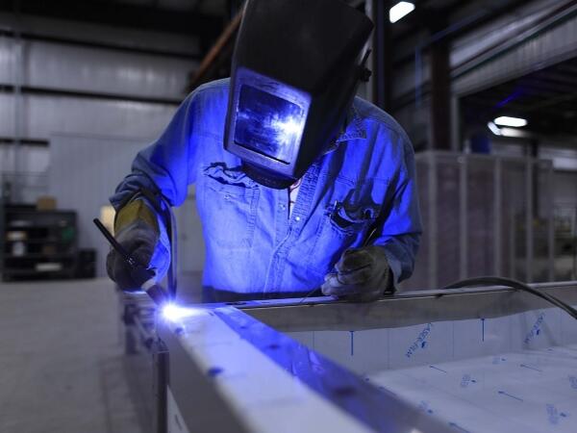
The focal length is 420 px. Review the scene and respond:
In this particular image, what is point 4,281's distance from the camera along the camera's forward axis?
23.5 feet

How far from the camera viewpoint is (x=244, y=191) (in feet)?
3.58

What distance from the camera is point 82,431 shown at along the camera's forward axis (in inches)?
82.3

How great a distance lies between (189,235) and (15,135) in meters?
4.94

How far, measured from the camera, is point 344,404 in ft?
1.12

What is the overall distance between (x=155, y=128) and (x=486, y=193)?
7.55 m

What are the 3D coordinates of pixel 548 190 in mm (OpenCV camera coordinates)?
(2963, -301, 4793)

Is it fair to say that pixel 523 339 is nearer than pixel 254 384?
No

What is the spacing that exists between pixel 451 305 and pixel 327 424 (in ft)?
2.33

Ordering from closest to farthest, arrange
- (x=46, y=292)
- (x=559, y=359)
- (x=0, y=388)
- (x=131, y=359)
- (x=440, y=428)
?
(x=440, y=428), (x=559, y=359), (x=0, y=388), (x=131, y=359), (x=46, y=292)

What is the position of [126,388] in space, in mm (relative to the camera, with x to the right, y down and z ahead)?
(-1003, 1063, 2605)

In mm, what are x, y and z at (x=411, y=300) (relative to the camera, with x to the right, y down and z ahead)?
(259, 178, 890)

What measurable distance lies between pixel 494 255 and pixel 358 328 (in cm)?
384

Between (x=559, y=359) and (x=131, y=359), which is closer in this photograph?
(x=559, y=359)

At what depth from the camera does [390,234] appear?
1134mm

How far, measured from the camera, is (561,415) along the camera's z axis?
2.10ft

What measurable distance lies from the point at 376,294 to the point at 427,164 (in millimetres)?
3361

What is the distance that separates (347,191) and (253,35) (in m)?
0.54

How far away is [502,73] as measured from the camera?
455cm

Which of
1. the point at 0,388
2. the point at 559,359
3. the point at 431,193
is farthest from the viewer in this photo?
the point at 431,193

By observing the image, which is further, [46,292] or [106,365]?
[46,292]

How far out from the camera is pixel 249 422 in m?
0.31

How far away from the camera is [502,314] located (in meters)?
1.00
